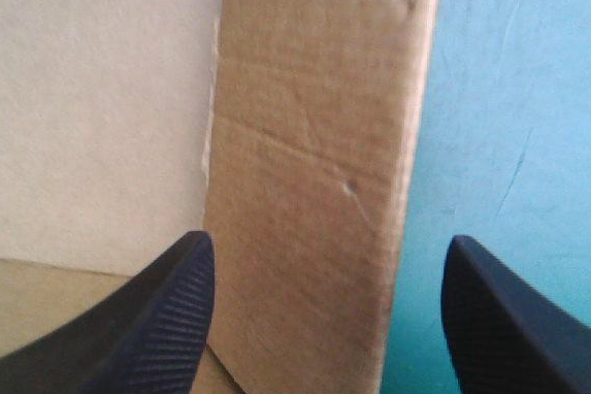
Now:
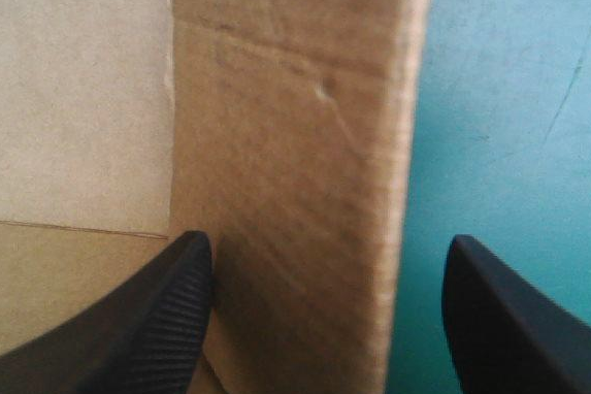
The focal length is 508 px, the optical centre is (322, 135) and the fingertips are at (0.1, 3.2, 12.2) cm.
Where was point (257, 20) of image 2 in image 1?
[297, 133]
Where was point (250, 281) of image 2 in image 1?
[282, 313]
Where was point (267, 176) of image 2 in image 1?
[300, 240]
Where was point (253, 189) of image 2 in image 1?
[287, 248]
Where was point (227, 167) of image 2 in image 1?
[263, 232]
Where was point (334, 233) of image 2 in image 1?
[353, 279]
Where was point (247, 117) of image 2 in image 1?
[284, 197]
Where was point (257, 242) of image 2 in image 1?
[289, 286]
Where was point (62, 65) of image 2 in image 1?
[124, 141]
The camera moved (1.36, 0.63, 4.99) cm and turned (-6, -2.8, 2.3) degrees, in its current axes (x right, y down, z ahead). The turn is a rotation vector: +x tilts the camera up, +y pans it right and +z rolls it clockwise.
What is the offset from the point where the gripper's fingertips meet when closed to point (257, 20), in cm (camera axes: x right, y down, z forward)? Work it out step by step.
Match in image 1: (297, 133)
Lens distortion: small
Corrected for the turn = (297, 133) rotated by (6, 2.8, -2.3) degrees = (321, 80)
Disparity in x = 321 - 257 = 64 px
Pixels from centre = 321 - 322 = -1 px
Depth = (focal length · move right - pixels from centre · move ahead) / disparity = (508 · 1.36 - (-1) · 4.99) / 64 = (690.88 - (-4.99)) / 64 = 695.87 / 64 = 10.9 cm
Right of the camera = (x - centre x) · depth / focal length = (257 - 322) · 10.9 / 508 = -1.4 cm
Down from the camera = (y - centre y) · depth / focal length = (20 - 135) · 10.9 / 508 = -2.5 cm
From the fingertips = (right, down, depth) - fingertips = (-1.4, -2.5, 10.9) - (0.1, 3.2, 12.2) = (-1.5, -5.7, -1.3) cm
Between the fingers? no
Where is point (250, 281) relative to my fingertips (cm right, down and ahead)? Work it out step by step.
Match in image 1: (282, 313)
Lens distortion: small
Corrected for the turn = (282, 313) rotated by (6, 2.8, -2.3) degrees = (314, 256)
Disparity in x = 314 - 250 = 64 px
Pixels from centre = 314 - 322 = -8 px
Depth = (focal length · move right - pixels from centre · move ahead) / disparity = (508 · 1.36 - (-8) · 4.99) / 64 = (690.88 - (-39.92)) / 64 = 730.8 / 64 = 11.4 cm
Right of the camera = (x - centre x) · depth / focal length = (250 - 322) · 11.4 / 508 = -1.6 cm
Down from the camera = (y - centre y) · depth / focal length = (281 - 135) · 11.4 / 508 = 3.3 cm
From the fingertips = (right, down, depth) - fingertips = (-1.6, 3.3, 11.4) - (0.1, 3.2, 12.2) = (-1.7, 0.1, -0.8) cm
Between the fingers? yes
